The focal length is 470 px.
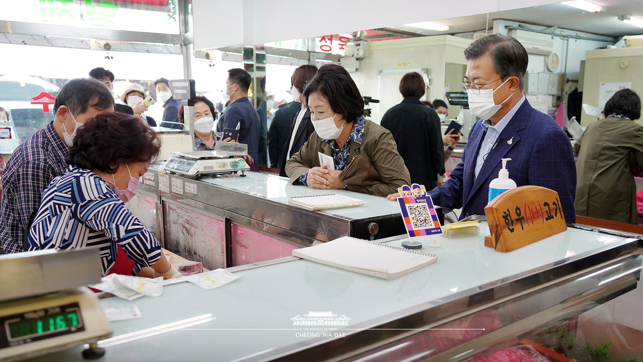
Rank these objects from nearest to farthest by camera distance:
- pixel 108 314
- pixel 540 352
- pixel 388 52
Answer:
1. pixel 108 314
2. pixel 540 352
3. pixel 388 52

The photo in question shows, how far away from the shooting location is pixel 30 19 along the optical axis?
608 centimetres

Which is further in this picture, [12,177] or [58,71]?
[58,71]

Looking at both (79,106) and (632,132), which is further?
(632,132)

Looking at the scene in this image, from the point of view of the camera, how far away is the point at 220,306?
3.22ft

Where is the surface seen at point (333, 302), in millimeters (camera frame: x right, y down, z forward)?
(26, 262, 1018)

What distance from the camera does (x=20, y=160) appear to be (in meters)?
2.11

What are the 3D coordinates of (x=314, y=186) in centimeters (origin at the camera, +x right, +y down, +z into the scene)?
(-3, 3, 242)

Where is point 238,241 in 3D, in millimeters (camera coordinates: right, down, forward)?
(-424, 310, 2418)

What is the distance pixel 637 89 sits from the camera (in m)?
3.34

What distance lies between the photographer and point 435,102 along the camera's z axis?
4.48 metres

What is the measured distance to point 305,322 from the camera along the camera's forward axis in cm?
91

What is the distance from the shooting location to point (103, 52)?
265 inches

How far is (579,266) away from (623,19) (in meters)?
2.81

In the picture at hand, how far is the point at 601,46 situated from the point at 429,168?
1.59 meters

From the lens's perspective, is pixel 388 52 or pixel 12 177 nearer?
pixel 12 177

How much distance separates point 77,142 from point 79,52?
5683mm

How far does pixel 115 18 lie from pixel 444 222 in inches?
251

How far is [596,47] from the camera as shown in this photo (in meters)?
3.58

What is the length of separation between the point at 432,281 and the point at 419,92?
3.29 m

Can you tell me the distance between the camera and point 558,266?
1.27 meters

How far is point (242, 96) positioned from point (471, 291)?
415 centimetres

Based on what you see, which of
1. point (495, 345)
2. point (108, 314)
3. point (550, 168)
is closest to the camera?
point (108, 314)
